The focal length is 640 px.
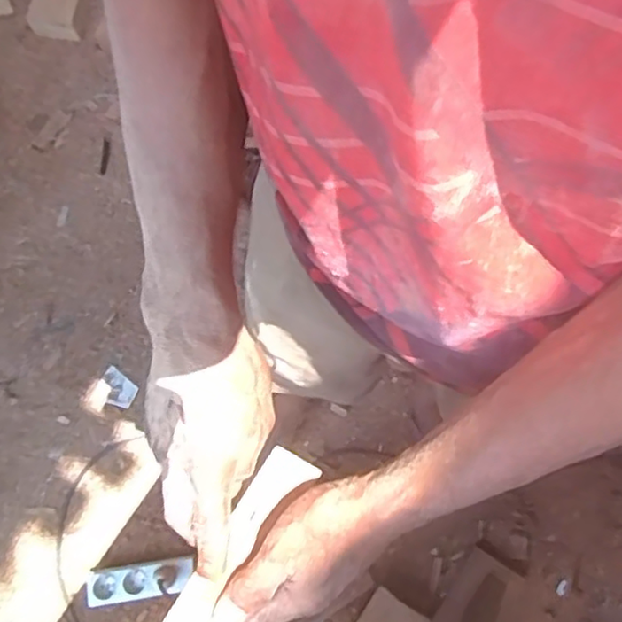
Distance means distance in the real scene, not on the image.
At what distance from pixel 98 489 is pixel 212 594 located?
93.2cm

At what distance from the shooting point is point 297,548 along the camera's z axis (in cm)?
38.8

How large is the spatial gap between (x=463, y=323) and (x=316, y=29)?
0.20m

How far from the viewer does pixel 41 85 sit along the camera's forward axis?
1.65 m

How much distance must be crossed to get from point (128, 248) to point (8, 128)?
481 mm

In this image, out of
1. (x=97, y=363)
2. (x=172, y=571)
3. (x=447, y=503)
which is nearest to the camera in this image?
(x=447, y=503)

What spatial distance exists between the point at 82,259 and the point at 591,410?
128.0 centimetres

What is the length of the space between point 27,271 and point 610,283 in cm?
131.8

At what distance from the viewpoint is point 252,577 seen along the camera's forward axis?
0.40 metres

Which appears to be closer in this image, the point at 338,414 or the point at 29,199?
the point at 338,414

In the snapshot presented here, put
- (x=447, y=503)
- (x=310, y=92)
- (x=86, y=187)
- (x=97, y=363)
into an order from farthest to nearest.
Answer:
(x=86, y=187)
(x=97, y=363)
(x=447, y=503)
(x=310, y=92)

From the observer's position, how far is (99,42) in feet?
5.30

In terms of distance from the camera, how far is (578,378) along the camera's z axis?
31.4 cm

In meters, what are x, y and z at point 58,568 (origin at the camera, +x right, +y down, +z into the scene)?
(-0.460, 0.478, 1.237)

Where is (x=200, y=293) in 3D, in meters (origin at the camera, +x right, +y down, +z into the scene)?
(-0.061, -0.010, 0.376)

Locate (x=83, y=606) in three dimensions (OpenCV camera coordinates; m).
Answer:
(-0.404, 0.534, 1.199)

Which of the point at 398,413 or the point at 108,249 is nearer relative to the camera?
the point at 398,413

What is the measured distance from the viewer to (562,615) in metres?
1.07

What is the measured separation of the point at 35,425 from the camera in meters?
1.30

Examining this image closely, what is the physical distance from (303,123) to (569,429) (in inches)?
8.13

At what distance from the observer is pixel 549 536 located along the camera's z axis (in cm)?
111.5

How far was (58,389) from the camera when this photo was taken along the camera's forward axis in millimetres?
1318

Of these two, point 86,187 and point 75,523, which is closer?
point 75,523
